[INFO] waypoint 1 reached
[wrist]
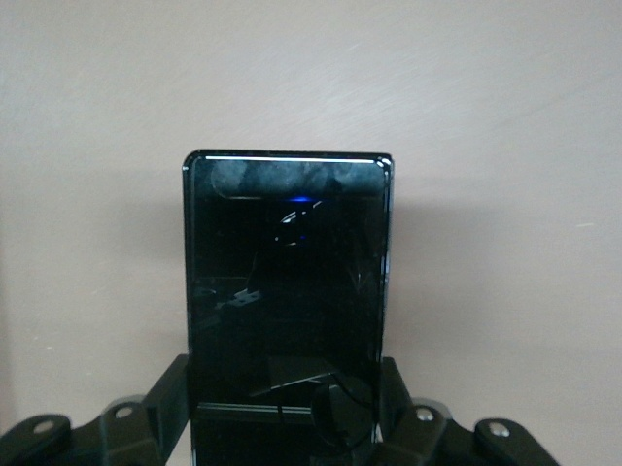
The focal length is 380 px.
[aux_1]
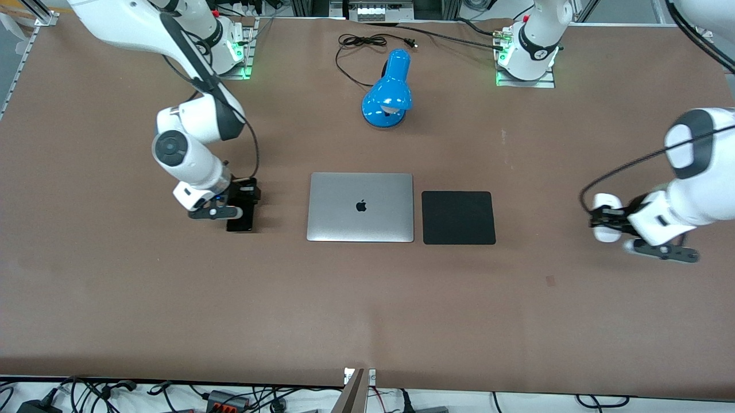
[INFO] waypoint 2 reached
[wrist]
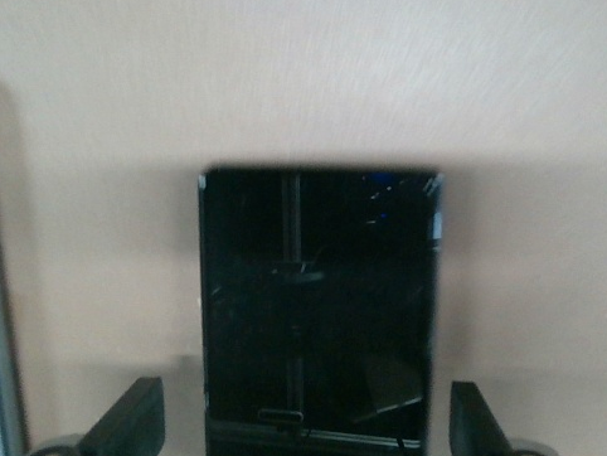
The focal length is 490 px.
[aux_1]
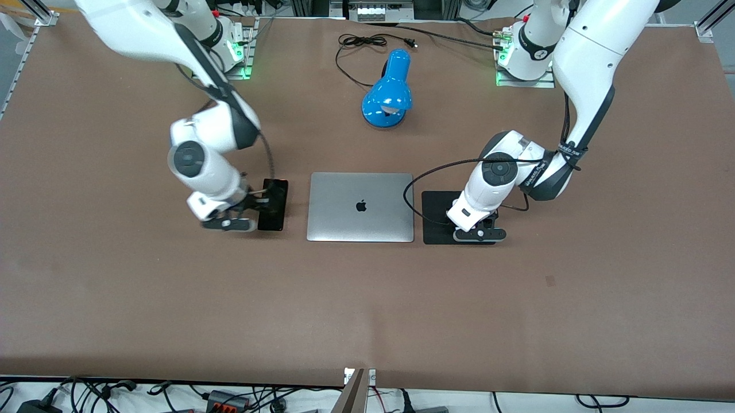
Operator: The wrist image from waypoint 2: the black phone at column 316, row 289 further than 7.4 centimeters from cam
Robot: Yes
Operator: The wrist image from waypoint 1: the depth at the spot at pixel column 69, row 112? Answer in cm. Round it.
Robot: 19
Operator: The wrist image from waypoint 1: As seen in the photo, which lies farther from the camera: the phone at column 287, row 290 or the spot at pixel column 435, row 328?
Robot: spot at pixel column 435, row 328
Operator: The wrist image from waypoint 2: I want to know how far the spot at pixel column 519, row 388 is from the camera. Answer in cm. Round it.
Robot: 15
